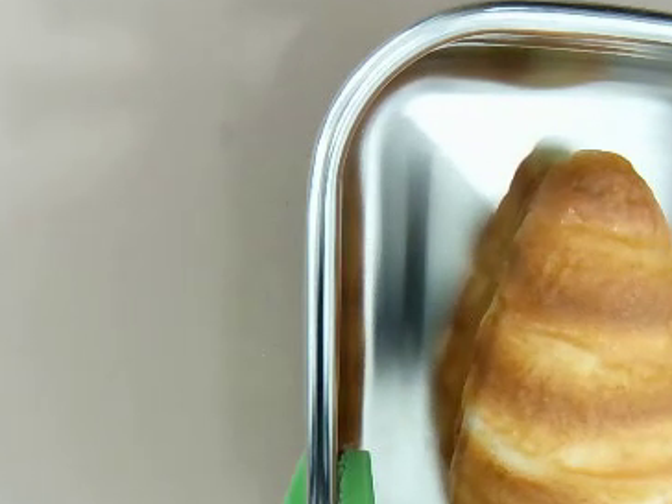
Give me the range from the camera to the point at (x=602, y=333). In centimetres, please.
13 centimeters
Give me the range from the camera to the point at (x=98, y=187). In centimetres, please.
16 centimeters
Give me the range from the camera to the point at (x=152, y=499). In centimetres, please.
19 centimeters
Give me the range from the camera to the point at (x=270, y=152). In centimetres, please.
16 centimeters
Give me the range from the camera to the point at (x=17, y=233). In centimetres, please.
16 centimeters
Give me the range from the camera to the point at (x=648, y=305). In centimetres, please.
13 centimeters
